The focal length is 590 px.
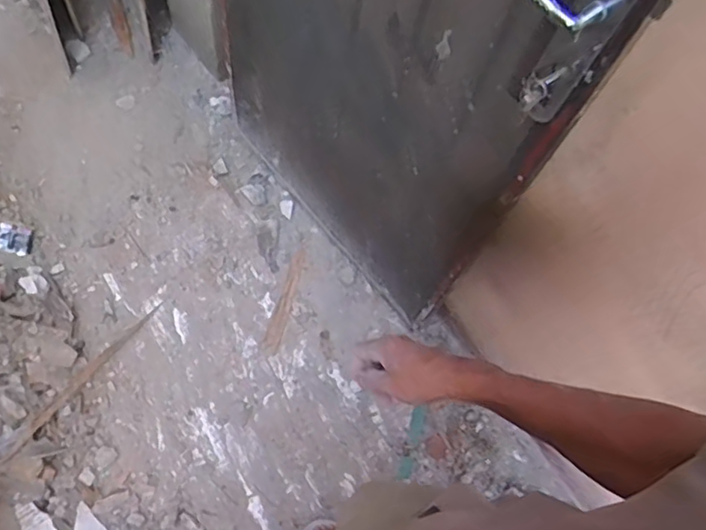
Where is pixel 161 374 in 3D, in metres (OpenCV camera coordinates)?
(-0.489, 0.278, 1.433)

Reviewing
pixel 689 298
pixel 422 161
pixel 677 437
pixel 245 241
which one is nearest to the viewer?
pixel 677 437

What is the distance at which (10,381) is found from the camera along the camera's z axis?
1.29 metres

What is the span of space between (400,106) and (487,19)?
10.85 inches

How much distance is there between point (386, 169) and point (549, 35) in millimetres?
539

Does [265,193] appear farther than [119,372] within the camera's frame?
Yes

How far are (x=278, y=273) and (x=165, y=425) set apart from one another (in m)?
0.50

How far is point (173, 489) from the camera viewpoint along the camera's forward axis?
1320 millimetres

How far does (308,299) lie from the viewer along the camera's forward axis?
1.57m

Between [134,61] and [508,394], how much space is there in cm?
165.3

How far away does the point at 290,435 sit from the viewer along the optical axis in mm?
1418

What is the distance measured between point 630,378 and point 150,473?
1.04 metres

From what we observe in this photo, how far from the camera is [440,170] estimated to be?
3.519 feet

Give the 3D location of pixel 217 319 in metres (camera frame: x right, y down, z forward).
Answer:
(-0.362, 0.146, 1.518)

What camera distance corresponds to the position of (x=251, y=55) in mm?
1314

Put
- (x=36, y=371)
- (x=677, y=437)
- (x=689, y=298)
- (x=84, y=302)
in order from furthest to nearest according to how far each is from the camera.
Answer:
(x=84, y=302)
(x=36, y=371)
(x=689, y=298)
(x=677, y=437)

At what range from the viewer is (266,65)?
1305mm

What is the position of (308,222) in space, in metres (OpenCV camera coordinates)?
(-0.131, -0.118, 1.651)

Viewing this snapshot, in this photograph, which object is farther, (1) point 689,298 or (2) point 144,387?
(2) point 144,387

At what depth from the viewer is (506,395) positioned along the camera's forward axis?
0.56m

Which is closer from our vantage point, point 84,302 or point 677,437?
point 677,437

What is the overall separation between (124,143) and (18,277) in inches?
19.31

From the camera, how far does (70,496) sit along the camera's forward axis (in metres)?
1.26
